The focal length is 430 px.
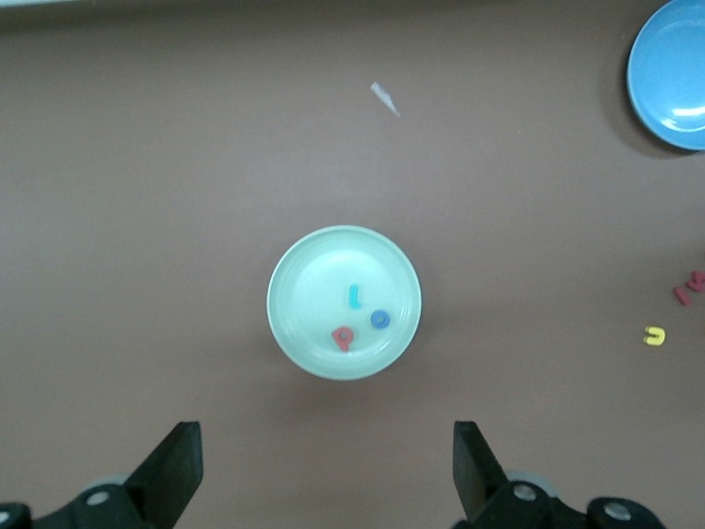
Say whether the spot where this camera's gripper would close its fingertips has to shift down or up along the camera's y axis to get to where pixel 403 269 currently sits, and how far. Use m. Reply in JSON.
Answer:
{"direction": "up", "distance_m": 0.062}

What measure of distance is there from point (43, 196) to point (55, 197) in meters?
0.016

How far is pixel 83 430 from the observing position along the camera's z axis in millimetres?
571

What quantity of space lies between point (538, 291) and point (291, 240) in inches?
13.39

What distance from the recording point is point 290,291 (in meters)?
0.563

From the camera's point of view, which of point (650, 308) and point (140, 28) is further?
point (650, 308)

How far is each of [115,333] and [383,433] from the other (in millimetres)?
386

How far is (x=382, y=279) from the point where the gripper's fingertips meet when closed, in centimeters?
40.9

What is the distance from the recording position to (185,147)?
0.554 metres

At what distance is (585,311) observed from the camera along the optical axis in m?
0.582

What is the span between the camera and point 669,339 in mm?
587

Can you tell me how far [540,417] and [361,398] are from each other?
9.81 inches

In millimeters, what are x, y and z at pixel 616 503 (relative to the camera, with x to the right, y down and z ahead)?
(60, 54, 97)

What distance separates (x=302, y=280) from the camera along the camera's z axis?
56.6 centimetres

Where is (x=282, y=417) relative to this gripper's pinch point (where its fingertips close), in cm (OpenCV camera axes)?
(-8.9, 13.8, 41.3)

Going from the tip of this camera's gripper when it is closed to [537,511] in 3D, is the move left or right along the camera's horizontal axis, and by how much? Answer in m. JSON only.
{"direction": "right", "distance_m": 0.052}

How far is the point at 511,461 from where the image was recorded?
1.933 feet

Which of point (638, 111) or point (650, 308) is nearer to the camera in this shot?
point (638, 111)

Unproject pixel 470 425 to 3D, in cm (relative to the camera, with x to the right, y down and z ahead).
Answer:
(3.9, 5.3, 14.4)

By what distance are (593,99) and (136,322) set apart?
67.8 cm

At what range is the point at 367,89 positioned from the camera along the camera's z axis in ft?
1.823

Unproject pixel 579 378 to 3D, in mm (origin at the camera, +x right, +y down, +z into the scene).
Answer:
(310, 151, 587)

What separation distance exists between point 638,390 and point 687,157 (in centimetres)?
32.6

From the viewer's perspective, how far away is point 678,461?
1.955 feet
